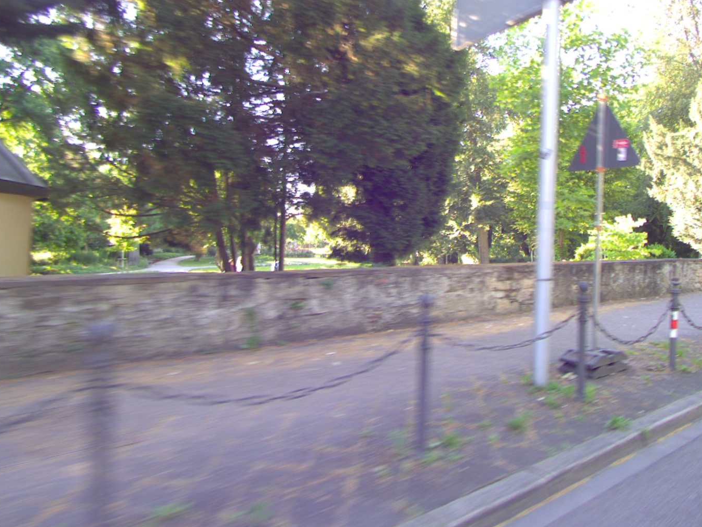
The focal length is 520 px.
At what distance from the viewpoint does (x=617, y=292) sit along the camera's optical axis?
11.6 metres

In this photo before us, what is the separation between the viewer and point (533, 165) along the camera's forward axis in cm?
1354

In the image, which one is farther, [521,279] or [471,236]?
[471,236]

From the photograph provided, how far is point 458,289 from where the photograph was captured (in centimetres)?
844

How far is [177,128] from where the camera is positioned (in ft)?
22.8

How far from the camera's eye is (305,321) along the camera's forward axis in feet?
21.9

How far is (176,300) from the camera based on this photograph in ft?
18.7

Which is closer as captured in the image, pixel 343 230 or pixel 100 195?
pixel 343 230

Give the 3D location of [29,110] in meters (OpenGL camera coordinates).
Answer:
(-8.99, 4.11, -14.46)

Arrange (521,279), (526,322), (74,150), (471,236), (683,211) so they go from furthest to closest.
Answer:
(471,236) > (683,211) > (74,150) > (521,279) > (526,322)

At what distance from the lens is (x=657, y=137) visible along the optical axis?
2173 cm

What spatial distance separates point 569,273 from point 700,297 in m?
4.39

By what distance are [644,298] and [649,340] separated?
5219 millimetres

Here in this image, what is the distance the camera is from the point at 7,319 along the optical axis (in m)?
4.82

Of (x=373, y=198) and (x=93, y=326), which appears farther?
(x=373, y=198)

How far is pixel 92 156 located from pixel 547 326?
15.1 meters

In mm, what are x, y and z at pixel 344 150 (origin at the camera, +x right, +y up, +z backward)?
(-103, 1747, -8241)

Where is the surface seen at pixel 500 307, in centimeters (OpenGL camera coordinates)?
(264, -75, -905)

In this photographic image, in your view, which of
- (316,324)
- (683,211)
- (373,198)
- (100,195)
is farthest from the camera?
(683,211)

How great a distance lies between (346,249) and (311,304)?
685cm

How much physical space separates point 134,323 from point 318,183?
4825 mm

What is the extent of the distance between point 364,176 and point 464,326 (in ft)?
12.3

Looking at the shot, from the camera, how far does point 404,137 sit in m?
7.79
